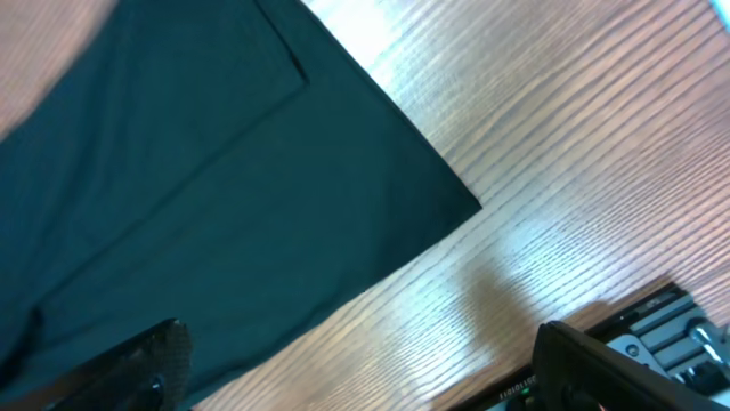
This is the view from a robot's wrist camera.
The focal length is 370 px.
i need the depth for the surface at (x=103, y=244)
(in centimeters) Maybe 36.7 centimeters.
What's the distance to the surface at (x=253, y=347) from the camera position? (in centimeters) 37.7 centimeters from the camera.
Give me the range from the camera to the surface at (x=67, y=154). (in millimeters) Its depth is about 345 millimeters.
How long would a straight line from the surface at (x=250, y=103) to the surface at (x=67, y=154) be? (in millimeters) About 191 millimeters.
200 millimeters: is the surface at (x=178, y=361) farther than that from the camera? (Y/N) N
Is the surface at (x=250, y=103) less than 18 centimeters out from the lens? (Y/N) N
